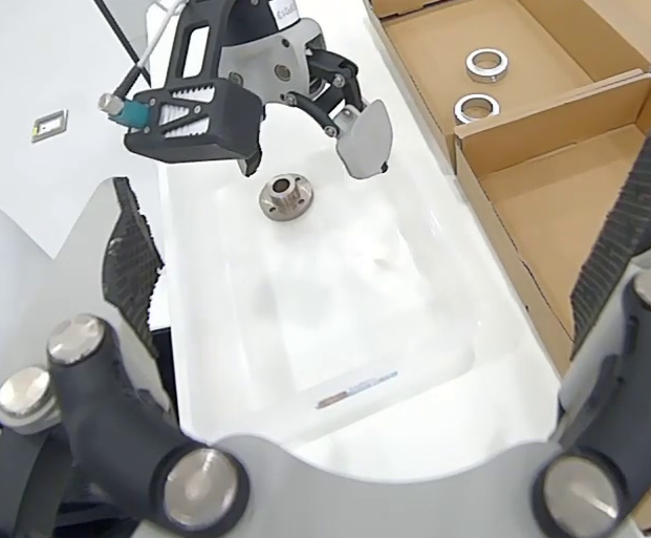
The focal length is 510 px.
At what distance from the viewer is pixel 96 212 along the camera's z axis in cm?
10.8

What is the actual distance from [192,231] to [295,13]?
0.957 ft

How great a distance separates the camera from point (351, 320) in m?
0.462

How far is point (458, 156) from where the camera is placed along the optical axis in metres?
0.455

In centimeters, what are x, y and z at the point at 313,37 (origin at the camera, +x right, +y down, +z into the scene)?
(-1.3, -14.7, 30.7)

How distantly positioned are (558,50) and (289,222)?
38.7cm

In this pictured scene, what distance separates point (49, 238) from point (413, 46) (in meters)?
1.260

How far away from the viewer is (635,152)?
46.5cm

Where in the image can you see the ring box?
[435, 33]

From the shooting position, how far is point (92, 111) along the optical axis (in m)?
1.740

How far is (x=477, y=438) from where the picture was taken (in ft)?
1.296

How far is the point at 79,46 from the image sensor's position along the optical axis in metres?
1.963

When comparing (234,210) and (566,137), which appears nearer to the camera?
(566,137)

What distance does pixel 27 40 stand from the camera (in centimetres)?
207.9

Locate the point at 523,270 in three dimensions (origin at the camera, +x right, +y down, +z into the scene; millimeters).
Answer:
(145, 3, 377)

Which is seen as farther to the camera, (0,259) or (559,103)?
(0,259)

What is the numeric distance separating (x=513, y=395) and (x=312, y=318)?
17.9 cm

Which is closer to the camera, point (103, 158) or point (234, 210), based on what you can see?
point (234, 210)
